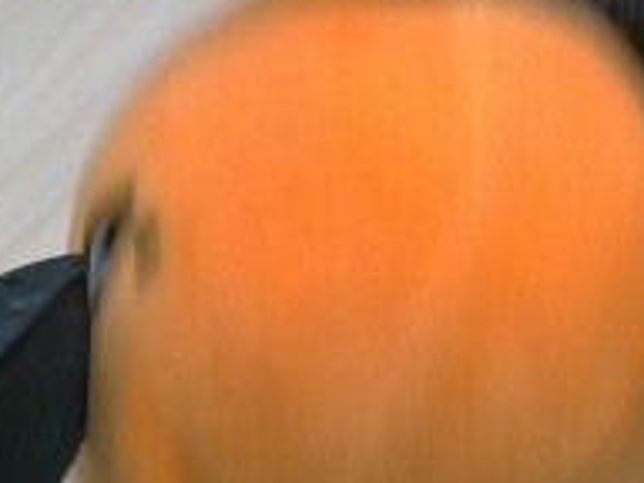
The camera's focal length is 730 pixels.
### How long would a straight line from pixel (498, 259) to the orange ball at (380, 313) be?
roughly 17 millimetres

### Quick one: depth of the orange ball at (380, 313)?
roughly 93 millimetres

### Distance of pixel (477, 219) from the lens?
roughly 96 millimetres

